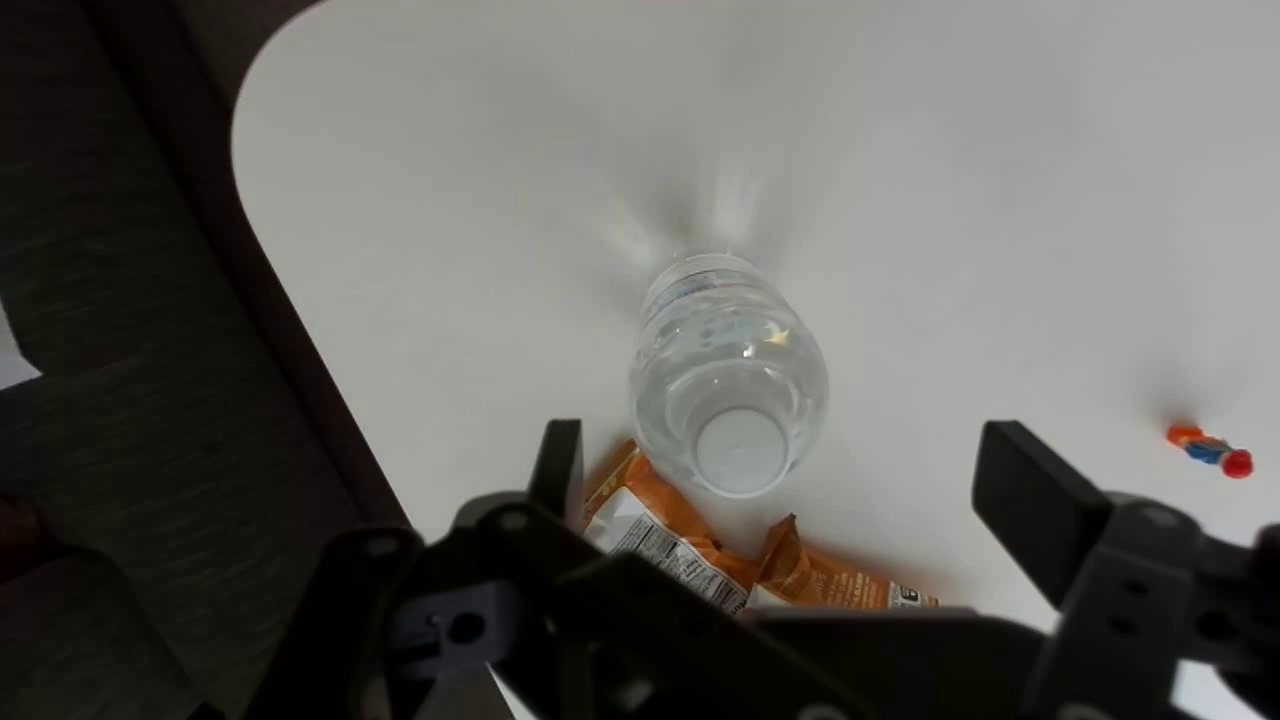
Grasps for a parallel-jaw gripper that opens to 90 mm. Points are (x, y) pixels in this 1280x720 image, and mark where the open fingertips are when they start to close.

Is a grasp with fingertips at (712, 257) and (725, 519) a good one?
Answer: Yes

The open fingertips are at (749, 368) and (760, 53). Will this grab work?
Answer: No

